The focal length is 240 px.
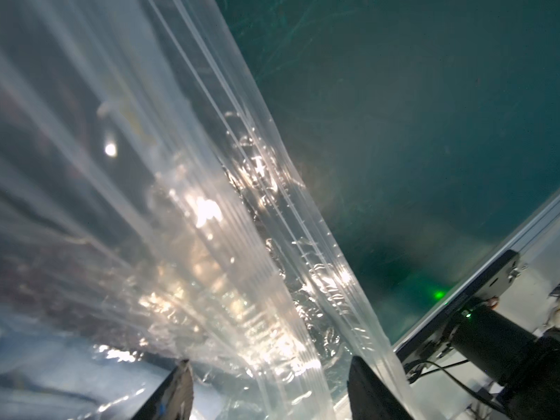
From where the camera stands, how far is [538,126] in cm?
21.3

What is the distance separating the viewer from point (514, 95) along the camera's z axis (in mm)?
179

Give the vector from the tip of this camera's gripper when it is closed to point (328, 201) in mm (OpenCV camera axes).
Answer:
(31, -56, 48)

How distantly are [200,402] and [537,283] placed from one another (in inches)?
22.71

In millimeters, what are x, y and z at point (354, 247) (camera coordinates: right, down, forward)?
(53, 26, 171)

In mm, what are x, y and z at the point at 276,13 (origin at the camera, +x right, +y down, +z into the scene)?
(-1, -71, 91)

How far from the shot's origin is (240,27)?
0.288ft

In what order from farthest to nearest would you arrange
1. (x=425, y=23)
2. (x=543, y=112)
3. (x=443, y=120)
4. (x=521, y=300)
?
(x=521, y=300)
(x=543, y=112)
(x=443, y=120)
(x=425, y=23)

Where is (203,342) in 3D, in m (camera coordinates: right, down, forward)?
(-0.046, 0.075, 0.139)

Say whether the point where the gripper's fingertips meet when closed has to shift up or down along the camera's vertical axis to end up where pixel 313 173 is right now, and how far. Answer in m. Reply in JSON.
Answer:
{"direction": "up", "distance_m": 0.070}

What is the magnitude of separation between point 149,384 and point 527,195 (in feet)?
1.26

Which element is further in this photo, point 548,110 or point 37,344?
point 548,110

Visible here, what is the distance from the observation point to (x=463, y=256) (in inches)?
10.25

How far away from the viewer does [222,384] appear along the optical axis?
16.2 cm

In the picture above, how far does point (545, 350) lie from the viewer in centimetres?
24.1

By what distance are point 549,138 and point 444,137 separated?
159 millimetres

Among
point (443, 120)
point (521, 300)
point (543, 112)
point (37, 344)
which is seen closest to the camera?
point (37, 344)

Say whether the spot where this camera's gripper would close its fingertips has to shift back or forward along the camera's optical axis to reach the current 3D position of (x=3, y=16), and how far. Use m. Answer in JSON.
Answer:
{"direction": "back", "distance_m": 0.032}

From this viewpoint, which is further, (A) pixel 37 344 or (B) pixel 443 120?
(B) pixel 443 120

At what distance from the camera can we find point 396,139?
146 mm

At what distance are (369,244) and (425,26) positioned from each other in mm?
125

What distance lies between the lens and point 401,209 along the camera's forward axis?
178 millimetres

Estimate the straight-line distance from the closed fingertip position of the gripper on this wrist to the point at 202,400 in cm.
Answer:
10.4

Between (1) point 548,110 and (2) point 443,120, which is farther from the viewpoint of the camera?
(1) point 548,110

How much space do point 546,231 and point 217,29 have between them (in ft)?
1.55

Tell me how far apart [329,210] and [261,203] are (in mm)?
46

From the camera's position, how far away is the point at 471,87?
15.6 centimetres
